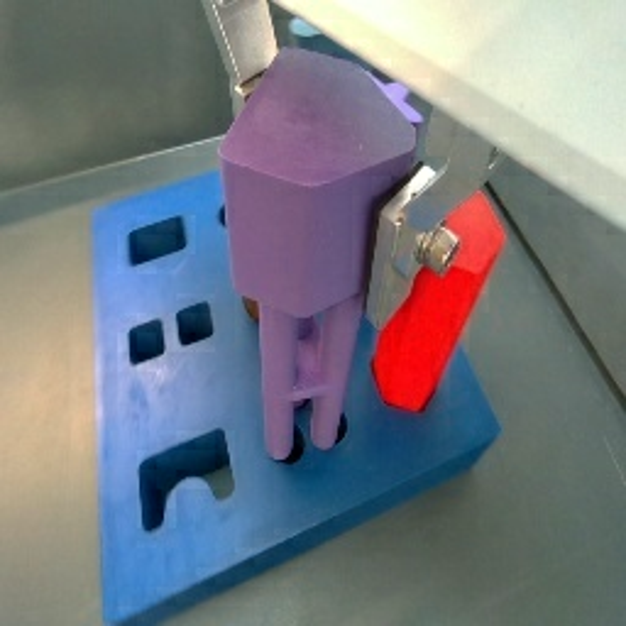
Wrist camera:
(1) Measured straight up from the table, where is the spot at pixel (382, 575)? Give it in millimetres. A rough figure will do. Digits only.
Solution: 0
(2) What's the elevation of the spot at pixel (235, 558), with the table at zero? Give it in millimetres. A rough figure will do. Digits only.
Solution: 49
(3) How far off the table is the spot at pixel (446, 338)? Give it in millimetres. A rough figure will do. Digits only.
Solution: 112
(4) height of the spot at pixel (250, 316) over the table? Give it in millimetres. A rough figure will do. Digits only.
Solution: 50
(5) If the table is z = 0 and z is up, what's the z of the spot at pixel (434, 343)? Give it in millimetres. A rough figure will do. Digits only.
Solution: 107
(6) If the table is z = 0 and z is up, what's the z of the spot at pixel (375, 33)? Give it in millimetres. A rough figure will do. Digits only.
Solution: 227
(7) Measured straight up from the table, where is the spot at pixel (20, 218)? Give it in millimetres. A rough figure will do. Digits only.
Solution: 0
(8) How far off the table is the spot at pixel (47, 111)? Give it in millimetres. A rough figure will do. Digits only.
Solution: 47
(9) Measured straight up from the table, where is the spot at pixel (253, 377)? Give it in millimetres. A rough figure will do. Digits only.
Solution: 49
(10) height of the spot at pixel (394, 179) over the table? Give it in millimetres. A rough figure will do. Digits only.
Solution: 184
